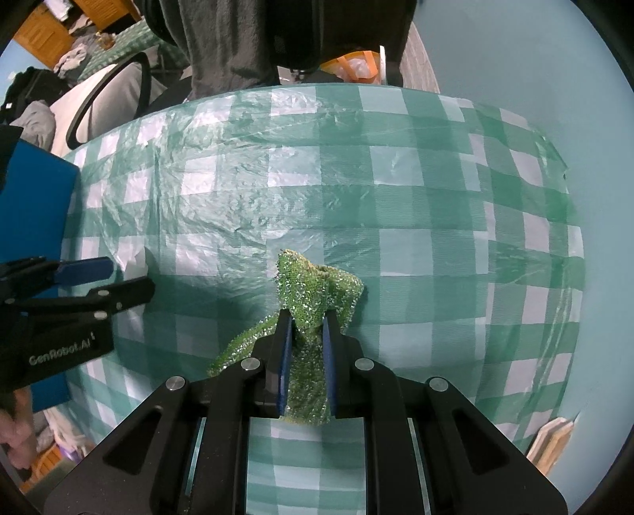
**what is distance of point (194,274) to the camera
In cm, please.**
About 15.9 cm.

**what is distance of point (300,462) to the camera
In cm, please.**
About 13.7 cm.

**what is distance of point (266,67) to the camera
In cm, please.**
About 34.6 cm.

**what is distance of point (365,230) to the camera
In cm, please.**
About 15.0 cm.

**what is distance of point (167,259) to the camera
In cm, please.**
About 16.2 cm.

**what is distance of point (334,171) to the camera
In cm, please.**
About 15.6 cm.

